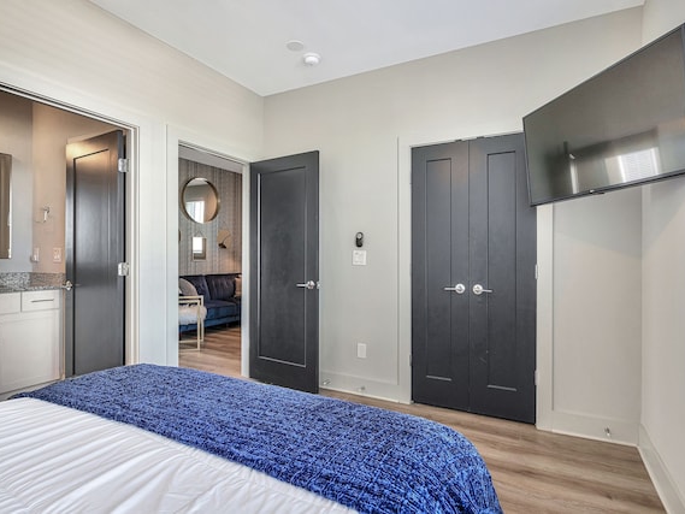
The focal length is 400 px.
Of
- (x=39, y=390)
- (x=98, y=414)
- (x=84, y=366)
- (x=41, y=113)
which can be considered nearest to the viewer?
(x=98, y=414)

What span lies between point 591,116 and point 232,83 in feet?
9.56

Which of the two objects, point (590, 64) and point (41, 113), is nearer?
point (590, 64)

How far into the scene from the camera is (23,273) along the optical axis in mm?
3712

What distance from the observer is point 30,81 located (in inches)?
89.0

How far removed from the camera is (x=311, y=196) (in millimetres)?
3417

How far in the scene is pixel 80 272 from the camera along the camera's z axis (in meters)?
3.25

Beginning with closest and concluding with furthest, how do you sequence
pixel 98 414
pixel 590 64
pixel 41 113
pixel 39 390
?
pixel 98 414, pixel 39 390, pixel 590 64, pixel 41 113

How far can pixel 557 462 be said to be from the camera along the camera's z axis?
2.28 metres

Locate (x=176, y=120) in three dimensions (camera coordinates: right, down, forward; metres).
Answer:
(-1.29, -1.06, 3.11)

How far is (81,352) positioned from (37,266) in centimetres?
118

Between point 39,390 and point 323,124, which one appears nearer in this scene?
point 39,390

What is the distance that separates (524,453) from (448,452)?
1596mm

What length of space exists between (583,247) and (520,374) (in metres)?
0.99

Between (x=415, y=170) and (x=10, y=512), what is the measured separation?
296 cm

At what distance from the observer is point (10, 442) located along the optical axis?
3.78 feet

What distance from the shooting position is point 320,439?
1.15 m

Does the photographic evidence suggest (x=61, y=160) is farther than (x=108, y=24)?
Yes

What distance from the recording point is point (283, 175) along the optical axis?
3.62 meters

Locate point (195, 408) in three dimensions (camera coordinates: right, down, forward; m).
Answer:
(-0.51, 0.53, 1.39)

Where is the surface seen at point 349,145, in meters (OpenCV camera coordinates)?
(0.07, -0.99, 3.51)

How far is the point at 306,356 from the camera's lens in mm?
3409

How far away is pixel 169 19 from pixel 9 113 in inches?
80.7
